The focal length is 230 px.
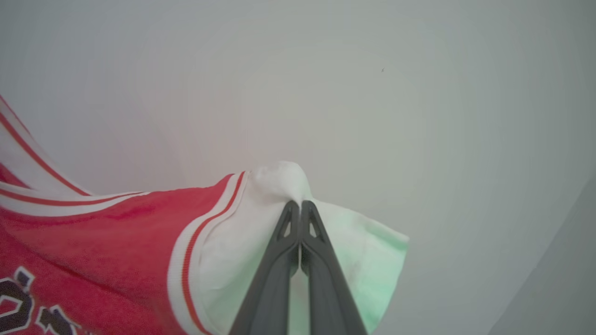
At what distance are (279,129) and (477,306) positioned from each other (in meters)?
0.280

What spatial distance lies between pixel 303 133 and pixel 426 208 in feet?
0.450

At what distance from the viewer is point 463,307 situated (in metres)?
0.238

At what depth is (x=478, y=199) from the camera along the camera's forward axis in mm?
213

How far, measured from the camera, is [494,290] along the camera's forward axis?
23.0cm

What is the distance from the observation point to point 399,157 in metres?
0.219

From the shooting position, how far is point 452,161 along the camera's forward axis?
0.218 meters

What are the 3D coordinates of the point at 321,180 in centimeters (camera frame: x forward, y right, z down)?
(22.1, 2.4, 1.3)

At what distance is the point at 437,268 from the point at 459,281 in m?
0.029

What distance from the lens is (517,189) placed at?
0.213 m

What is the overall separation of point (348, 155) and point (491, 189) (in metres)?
0.139

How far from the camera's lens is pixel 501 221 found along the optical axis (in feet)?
0.701

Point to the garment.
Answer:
(93, 251)

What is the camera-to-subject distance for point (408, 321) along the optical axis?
9.83 inches

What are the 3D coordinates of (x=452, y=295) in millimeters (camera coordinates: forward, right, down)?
(235, 164, 134)
